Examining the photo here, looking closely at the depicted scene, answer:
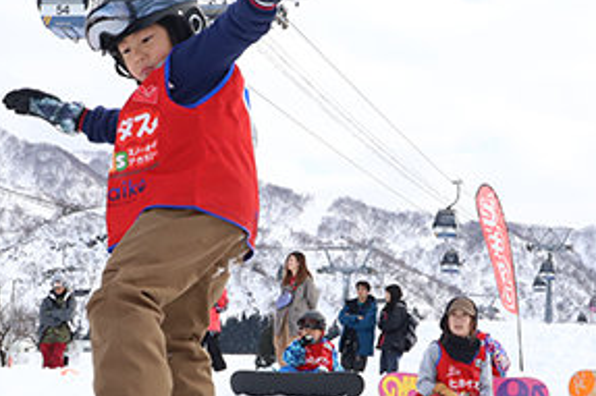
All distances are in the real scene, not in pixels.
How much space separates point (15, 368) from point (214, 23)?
10.1 m

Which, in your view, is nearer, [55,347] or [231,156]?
[231,156]

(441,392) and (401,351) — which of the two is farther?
(401,351)

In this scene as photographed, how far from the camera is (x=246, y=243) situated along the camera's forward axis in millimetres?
3001

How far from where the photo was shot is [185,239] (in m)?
2.77

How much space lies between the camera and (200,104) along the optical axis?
286cm

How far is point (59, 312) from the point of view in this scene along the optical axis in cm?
1340

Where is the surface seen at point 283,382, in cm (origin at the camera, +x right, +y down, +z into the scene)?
(-15, 185, 949)

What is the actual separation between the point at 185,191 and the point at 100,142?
1.01m

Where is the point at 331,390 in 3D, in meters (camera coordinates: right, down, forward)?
(0.33, 1.92, 9.48)

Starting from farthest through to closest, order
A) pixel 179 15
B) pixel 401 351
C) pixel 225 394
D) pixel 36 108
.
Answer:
pixel 401 351
pixel 225 394
pixel 36 108
pixel 179 15

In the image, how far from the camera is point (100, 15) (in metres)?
3.10

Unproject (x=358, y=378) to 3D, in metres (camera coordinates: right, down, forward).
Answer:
(0.59, 1.80, 9.48)

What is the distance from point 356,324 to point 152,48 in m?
9.70

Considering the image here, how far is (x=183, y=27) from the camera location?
319 cm

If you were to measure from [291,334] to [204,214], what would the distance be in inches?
354

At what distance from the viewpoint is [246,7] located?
8.72 feet

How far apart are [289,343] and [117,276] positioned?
888 cm

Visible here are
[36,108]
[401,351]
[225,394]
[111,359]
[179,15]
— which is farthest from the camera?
[401,351]

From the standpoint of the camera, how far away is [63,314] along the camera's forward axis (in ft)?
44.2

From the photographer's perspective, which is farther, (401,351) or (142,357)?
(401,351)

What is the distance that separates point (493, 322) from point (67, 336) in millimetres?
17258

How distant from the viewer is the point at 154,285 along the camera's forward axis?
2711mm
